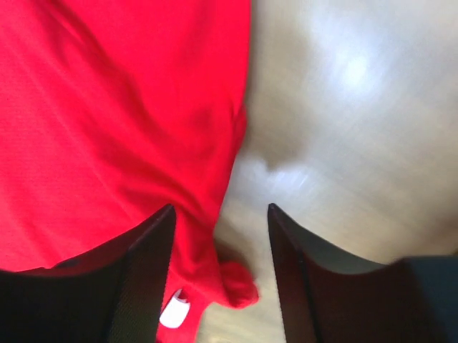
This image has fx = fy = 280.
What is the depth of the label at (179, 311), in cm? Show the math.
Real size ≈ 1.8 cm
Endpoints: (167, 304), (186, 316)
Apparent size = √((186 − 167)² + (316 − 304)²) = 22 px
Distance = focal length × real size ÷ apparent size = 280 × 1.8 ÷ 22 = 22.9 cm
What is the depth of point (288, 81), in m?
0.14
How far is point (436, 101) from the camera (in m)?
0.14
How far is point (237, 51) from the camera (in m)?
0.13
